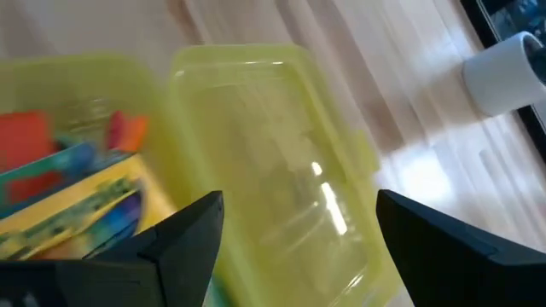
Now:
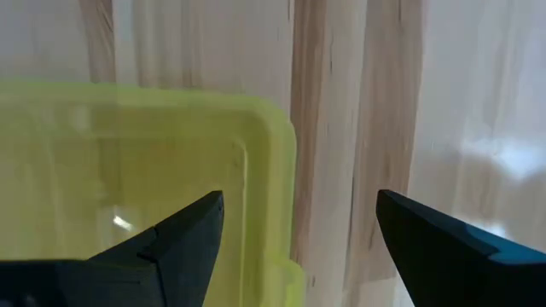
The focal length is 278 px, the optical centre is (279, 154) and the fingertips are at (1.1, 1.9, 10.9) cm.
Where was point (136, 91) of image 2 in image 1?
[216, 49]
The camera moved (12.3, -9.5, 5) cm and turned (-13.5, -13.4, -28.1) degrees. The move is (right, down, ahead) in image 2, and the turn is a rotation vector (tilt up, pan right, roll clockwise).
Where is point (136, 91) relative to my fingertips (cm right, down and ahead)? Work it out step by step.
In image 1: (216, 49)
Lens distortion: small
Corrected for the turn = (216, 49) rotated by (13.5, 13.4, 28.1) degrees = (357, -36)
Parallax in x = 357 - 136 = 221 px
Pixels from centre = 357 - 279 = 78 px
Depth = (focal length * move right - pixels from centre * move ahead) / parallax = (278 * 12.3 - 78 * 5) / 221 = (3419.4 - 390) / 221 = 3029.4 / 221 = 13.7 cm
Right of the camera = (x - centre x) * depth / focal length = (136 - 279) * 13.7 / 278 = -7.0 cm
Down from the camera = (y - centre y) * depth / focal length = (91 - 154) * 13.7 / 278 = -3.1 cm
From the fingertips = (right, down, depth) - fingertips = (-7.0, -3.1, 13.7) - (1.1, 1.9, 10.9) = (-8.1, -5.0, 2.8) cm
Would the fingertips close on that exact spot? no
